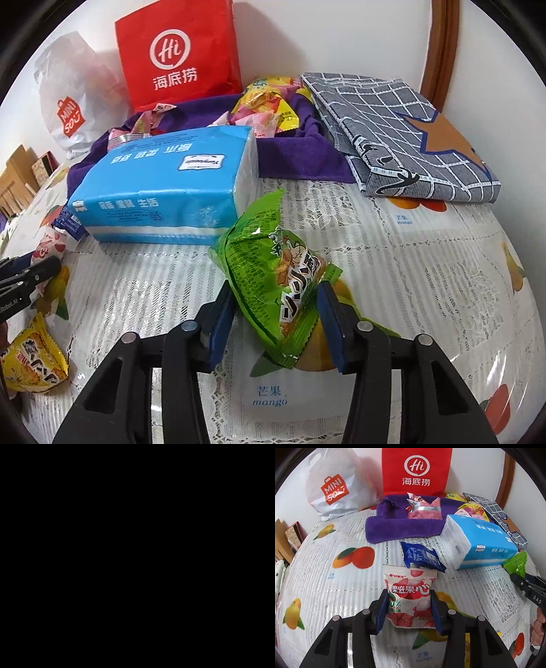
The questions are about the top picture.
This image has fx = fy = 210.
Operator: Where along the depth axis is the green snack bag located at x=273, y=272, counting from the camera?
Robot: 9.4 centimeters
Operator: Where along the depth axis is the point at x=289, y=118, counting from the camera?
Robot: 21.3 centimeters
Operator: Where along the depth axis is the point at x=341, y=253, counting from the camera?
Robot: 14.2 centimeters
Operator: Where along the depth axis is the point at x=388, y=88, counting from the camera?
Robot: 29.5 centimeters
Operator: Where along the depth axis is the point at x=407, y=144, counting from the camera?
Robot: 21.5 centimeters
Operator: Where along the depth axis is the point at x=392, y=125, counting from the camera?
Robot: 24.9 centimeters
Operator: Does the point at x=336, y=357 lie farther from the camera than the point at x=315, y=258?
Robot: No
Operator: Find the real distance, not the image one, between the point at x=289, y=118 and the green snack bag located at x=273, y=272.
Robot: 19.1 centimeters
